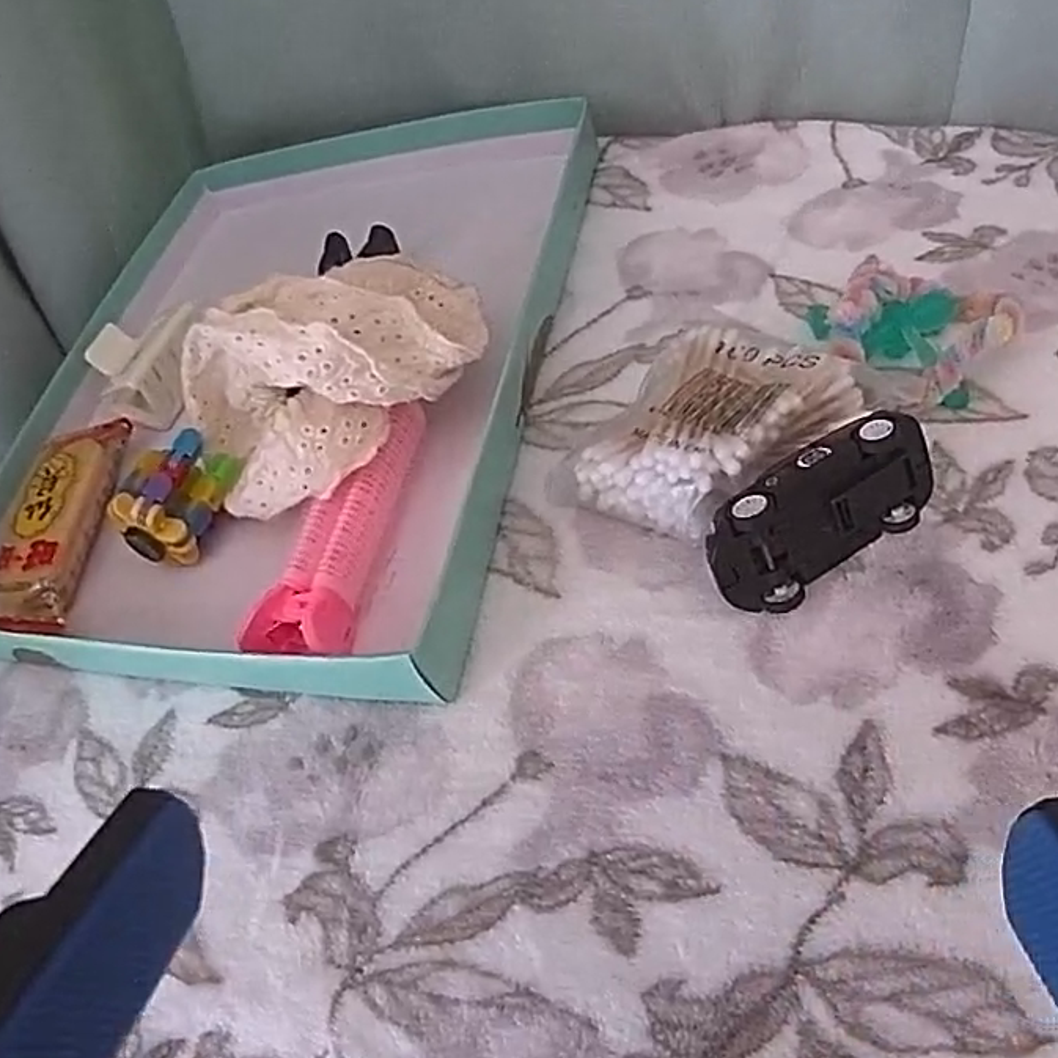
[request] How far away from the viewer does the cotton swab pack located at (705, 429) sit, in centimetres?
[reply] 28.0 cm.
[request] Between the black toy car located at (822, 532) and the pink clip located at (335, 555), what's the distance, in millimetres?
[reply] 148 mm.
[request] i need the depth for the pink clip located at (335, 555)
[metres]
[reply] 0.293 m.
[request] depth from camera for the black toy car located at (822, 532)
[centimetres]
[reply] 27.1 cm.
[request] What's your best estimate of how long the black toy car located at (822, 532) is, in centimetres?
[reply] 7.5 cm.
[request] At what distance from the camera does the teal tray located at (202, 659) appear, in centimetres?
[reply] 27.7 cm.
